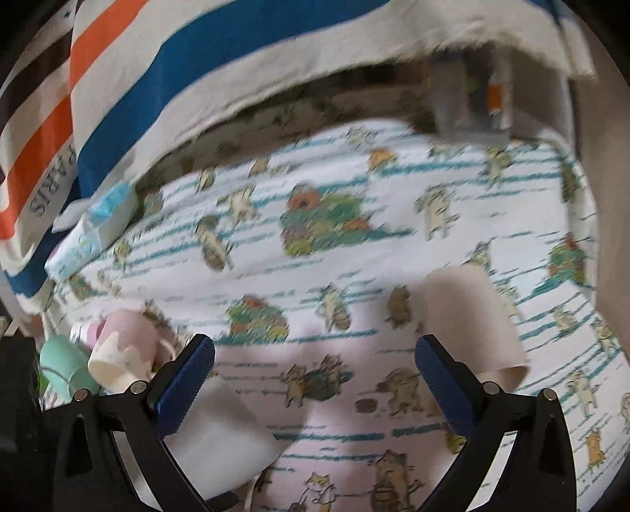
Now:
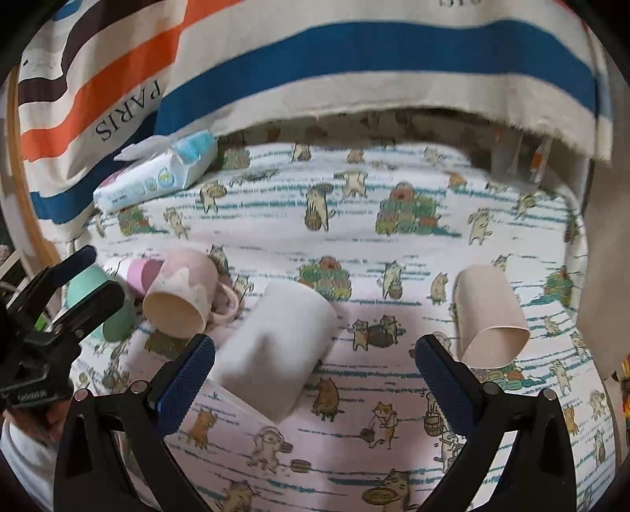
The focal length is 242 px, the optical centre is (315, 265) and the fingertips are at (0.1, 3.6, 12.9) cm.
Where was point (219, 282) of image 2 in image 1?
[158, 337]
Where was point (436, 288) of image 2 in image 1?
[396, 306]
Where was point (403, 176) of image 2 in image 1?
[303, 175]
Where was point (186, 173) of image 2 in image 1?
[98, 236]
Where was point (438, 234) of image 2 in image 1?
[375, 238]
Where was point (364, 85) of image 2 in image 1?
[230, 80]
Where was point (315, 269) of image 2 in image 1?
[242, 309]
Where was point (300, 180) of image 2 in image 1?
[185, 218]
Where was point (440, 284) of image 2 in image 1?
[399, 300]
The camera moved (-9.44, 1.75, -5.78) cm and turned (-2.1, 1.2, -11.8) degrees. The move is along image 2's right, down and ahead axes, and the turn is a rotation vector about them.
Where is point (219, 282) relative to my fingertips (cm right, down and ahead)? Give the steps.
In image 1: (158, 337)
Lens distortion: too large to triangulate
Depth ≈ 31.5 cm
Right of the camera ≈ -13.2 cm
Down from the camera ≈ 2.3 cm
Offset = (right, down, depth) - fingertips = (-13.2, 2.3, 31.5) - (0.1, 3.6, 12.9) = (-13.3, -1.3, 18.6) cm
Between the fingers? no
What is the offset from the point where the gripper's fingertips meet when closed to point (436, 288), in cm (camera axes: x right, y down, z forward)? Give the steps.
In image 1: (396, 306)
Lens distortion: too large to triangulate
Depth ≈ 29.4 cm
Right of the camera ≈ 16.3 cm
Down from the camera ≈ 3.1 cm
Offset = (right, down, depth) - fingertips = (16.3, 3.1, 29.4) - (0.1, 3.6, 12.9) = (16.2, -0.5, 16.5) cm
Between the fingers? no
